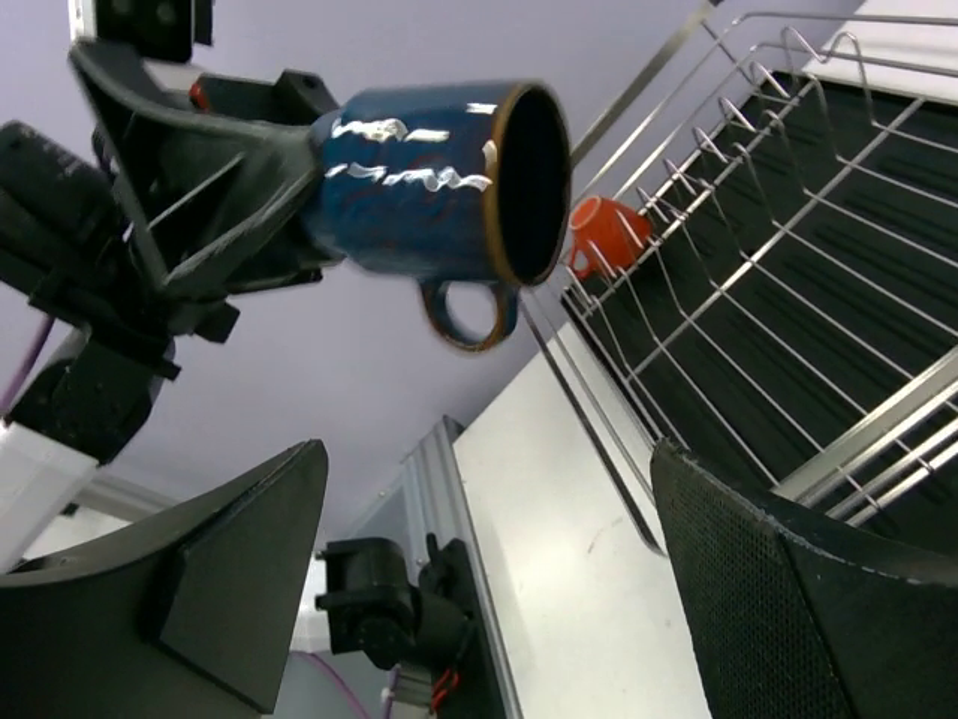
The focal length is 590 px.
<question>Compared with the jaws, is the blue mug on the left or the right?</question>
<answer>left</answer>
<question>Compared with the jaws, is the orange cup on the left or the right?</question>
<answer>right</answer>
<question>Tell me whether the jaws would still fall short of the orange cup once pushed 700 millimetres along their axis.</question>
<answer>no</answer>
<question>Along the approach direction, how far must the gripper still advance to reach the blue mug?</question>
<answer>57 millimetres</answer>
